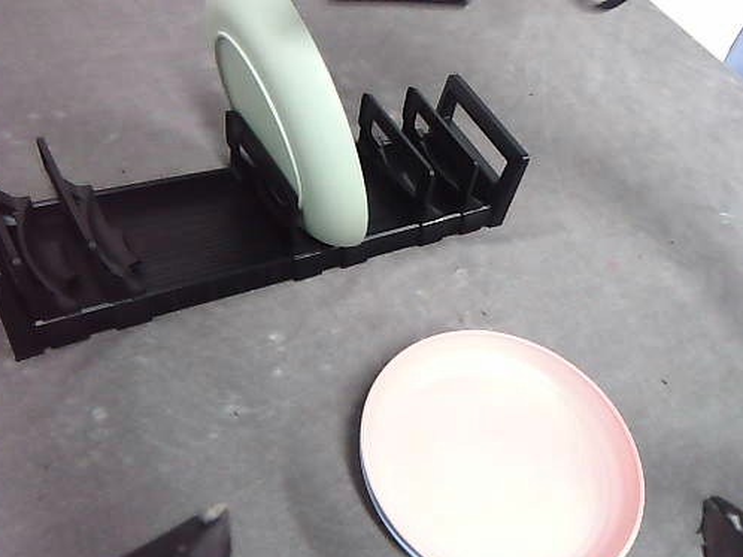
Is the pink plate @ [502, 462] leftward or rightward of the gripper?
A) left B) right
B
what's the forward distance to the pink plate @ [502, 462] from the fingertips along the approach axis
A) 32 centimeters B) 19 centimeters
A
